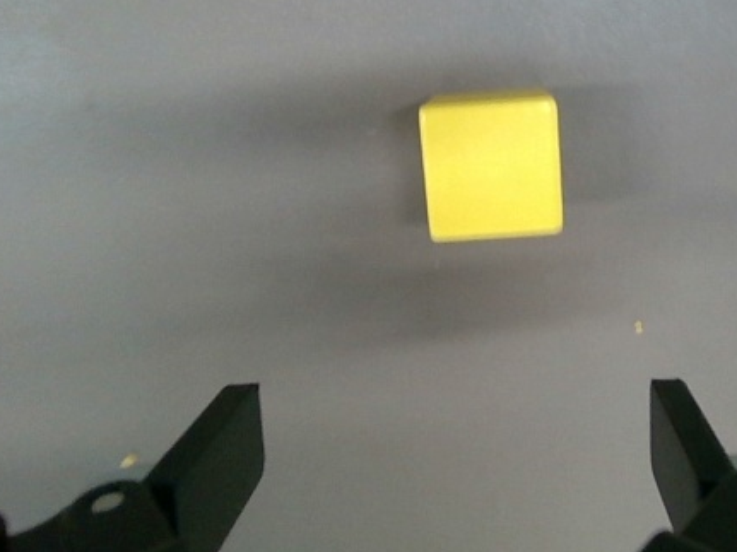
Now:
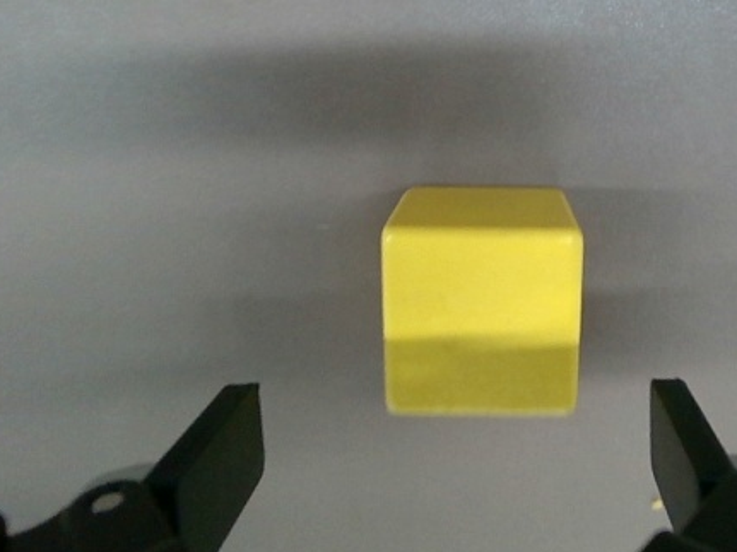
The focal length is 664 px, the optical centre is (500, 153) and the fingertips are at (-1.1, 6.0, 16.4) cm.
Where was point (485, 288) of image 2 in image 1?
[492, 142]
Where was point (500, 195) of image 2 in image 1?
[498, 91]
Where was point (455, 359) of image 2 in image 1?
[475, 194]
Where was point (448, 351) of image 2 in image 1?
[470, 186]
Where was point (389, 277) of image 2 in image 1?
[426, 142]
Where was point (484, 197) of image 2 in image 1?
[487, 92]
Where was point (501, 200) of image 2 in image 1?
[499, 93]
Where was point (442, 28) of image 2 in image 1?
out of view
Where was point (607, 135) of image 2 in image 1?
[575, 45]
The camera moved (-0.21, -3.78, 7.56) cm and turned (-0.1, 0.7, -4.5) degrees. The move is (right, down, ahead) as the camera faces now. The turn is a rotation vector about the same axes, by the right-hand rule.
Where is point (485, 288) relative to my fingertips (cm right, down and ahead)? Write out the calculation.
Same point in image 1: (492, 142)
Lens distortion: small
Without the rotation = (492, 142) rotated by (0.1, -0.7, 4.5) degrees = (485, 140)
Disparity in y = 140 - 288 = -148 px
Pixels from centre = 140 - 153 = -13 px
Depth = (focal length * move down - pixels from centre * move ahead) / disparity = (664 * (-3.78) - (-13) * 7.56) / (-148) = (-2509.92 - (-98.28)) / (-148) = -2411.64 / (-148) = 16.3 cm
Right of the camera = (x - centre x) * depth / focal length = (485 - 500) * 16.3 / 664 = -0.4 cm
Down from the camera = (y - centre y) * depth / focal length = (288 - 153) * 16.3 / 664 = 3.3 cm
Offset = (right, down, depth) - fingertips = (-0.4, 3.3, 16.3) - (-1.1, 6.0, 16.4) = (0.7, -2.7, -0.1) cm
Between the fingers? no
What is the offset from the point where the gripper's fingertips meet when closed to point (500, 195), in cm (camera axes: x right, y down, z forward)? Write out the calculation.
Same point in image 1: (498, 91)
Lens distortion: small
Without the rotation = (498, 91) rotated by (0.1, -0.7, 4.5) degrees = (495, 90)
Disparity in y = 90 - 195 = -105 px
Pixels from centre = 90 - 153 = -63 px
Depth = (focal length * move down - pixels from centre * move ahead) / disparity = (664 * (-3.78) - (-63) * 7.56) / (-105) = (-2509.92 - (-476.28)) / (-105) = -2033.64 / (-105) = 19.4 cm
Right of the camera = (x - centre x) * depth / focal length = (500 - 500) * 19.4 / 664 = 0.0 cm
Down from the camera = (y - centre y) * depth / focal length = (195 - 153) * 19.4 / 664 = 1.2 cm
Offset = (right, down, depth) - fingertips = (0.0, 1.2, 19.4) - (-1.1, 6.0, 16.4) = (1.1, -4.8, 3.0) cm
Between the fingers? no
